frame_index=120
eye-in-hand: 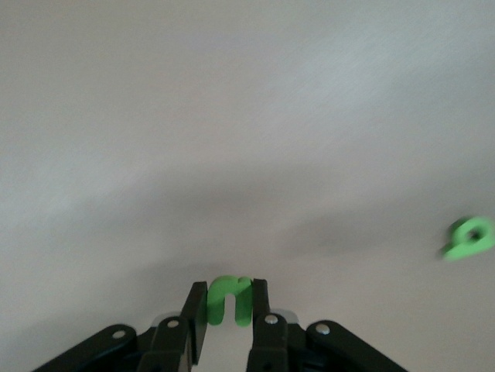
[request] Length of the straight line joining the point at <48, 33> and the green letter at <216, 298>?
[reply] About 8.8 inches
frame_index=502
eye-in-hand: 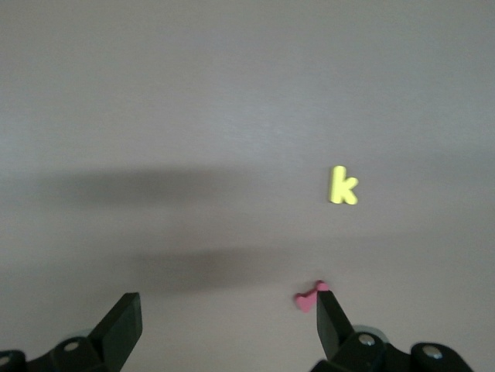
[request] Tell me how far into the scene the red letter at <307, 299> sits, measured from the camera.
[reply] About 10.7 inches
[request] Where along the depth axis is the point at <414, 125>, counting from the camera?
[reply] About 10.7 inches
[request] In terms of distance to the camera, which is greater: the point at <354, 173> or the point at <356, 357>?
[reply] The point at <354, 173>
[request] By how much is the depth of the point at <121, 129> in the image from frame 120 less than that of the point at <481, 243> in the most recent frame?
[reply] 2.6 inches
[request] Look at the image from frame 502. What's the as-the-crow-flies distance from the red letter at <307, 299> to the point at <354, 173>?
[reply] About 4.8 inches
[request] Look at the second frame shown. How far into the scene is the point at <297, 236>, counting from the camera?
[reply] About 10.7 inches
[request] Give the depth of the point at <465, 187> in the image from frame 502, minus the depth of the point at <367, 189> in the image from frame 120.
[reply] 2.6 inches
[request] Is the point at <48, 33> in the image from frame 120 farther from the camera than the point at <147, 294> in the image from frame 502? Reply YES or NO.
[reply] NO
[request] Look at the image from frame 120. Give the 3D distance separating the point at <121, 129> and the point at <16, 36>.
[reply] About 4.0 inches
